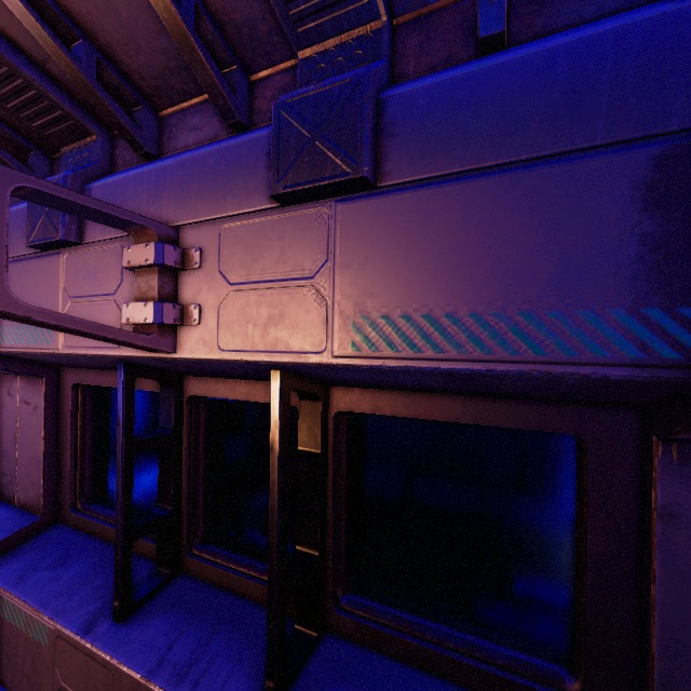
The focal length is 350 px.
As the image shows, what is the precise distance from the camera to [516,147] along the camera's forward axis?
107 cm

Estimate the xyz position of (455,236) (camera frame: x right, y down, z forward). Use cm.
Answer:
(37, -36, 116)

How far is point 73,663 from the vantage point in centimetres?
206

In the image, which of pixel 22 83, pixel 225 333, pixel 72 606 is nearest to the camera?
pixel 225 333

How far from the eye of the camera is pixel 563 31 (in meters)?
1.15

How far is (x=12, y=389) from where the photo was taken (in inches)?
127

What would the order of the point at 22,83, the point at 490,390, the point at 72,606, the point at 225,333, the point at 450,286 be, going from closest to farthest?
the point at 450,286
the point at 490,390
the point at 225,333
the point at 22,83
the point at 72,606

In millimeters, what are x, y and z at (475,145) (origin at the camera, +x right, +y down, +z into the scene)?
(423, -651, 1123)

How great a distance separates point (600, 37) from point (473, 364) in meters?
1.00

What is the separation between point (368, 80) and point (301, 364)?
1.05 metres

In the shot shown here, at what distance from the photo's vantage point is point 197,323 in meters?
1.65

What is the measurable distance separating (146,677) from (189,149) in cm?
282

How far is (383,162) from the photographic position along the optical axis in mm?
1255

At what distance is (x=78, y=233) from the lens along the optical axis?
203 centimetres

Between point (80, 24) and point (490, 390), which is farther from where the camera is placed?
point (80, 24)

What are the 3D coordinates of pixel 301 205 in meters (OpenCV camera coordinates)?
(-0.18, -0.57, 1.42)

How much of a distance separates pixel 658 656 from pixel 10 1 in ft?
11.8

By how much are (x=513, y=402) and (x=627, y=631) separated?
98cm

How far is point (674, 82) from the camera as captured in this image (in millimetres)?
915

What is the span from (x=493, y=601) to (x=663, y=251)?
176 centimetres

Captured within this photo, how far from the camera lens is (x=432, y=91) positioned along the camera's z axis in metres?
1.18

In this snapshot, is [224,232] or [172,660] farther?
[172,660]
